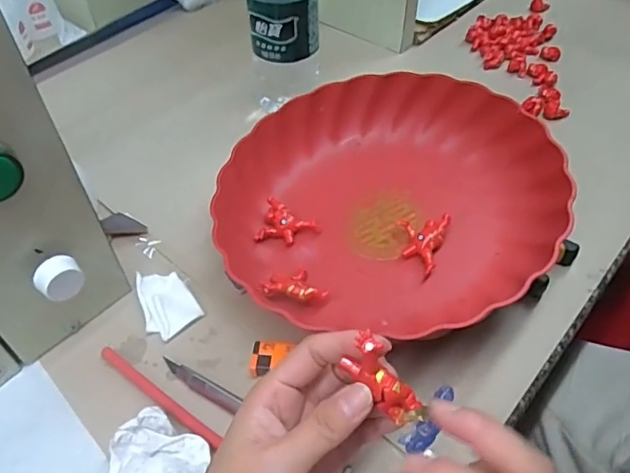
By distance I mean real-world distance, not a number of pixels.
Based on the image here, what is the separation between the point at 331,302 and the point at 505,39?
0.40 m

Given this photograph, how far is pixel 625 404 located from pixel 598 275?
14.9cm

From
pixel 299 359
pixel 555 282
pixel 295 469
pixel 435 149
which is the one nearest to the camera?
pixel 295 469

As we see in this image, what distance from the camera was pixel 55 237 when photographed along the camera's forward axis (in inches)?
12.55

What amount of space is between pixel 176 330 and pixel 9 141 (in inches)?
6.33

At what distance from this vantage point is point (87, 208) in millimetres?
326

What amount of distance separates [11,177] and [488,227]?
11.96 inches

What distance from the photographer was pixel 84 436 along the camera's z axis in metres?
0.32

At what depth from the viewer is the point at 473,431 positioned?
0.657ft

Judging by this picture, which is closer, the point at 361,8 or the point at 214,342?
the point at 214,342

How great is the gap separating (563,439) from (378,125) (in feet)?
1.07

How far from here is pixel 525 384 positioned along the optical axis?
1.094 feet

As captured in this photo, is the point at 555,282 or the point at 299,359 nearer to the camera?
the point at 299,359

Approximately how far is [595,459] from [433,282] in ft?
0.76

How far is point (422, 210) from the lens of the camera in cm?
41.0

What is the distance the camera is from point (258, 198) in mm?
424

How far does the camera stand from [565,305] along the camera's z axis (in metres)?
0.37

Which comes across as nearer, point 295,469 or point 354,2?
point 295,469

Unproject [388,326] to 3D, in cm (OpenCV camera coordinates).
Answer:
(4.9, 6.0, 35.4)

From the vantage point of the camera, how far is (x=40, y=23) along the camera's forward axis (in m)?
0.63

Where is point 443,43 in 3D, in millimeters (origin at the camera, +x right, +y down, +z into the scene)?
(149, -224, 616)

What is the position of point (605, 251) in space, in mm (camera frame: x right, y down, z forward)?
(222, 11, 405)

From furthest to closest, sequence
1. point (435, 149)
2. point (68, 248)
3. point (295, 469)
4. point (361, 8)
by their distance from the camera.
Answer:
1. point (361, 8)
2. point (435, 149)
3. point (68, 248)
4. point (295, 469)
